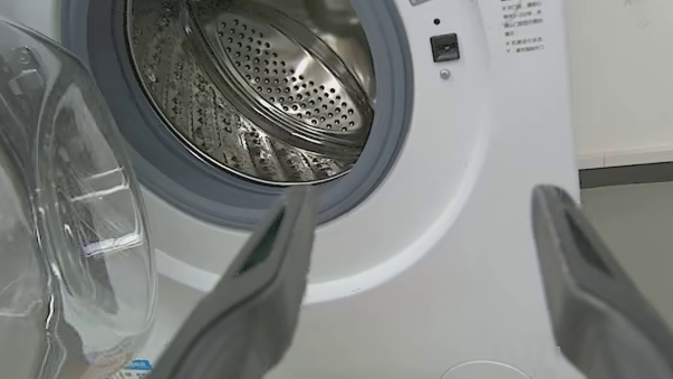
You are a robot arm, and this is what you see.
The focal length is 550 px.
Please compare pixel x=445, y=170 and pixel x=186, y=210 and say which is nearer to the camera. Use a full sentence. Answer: Of pixel x=445, y=170 and pixel x=186, y=210, nearest the camera position is pixel x=445, y=170.
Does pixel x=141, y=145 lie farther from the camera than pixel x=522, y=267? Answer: yes
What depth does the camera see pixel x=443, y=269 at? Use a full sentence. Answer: The distance between the lens and pixel x=443, y=269 is 548 mm.
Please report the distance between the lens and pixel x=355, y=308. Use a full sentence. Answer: Pixel x=355, y=308 is at a depth of 608 mm.
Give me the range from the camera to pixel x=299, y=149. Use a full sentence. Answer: Pixel x=299, y=149 lies at roughly 948 mm from the camera.
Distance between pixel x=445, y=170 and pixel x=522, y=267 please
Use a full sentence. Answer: The straight-line distance between pixel x=445, y=170 and pixel x=522, y=267 is 123 mm.
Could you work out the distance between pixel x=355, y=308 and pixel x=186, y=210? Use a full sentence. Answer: In the real scene, pixel x=355, y=308 and pixel x=186, y=210 are separated by 213 mm, point to point.
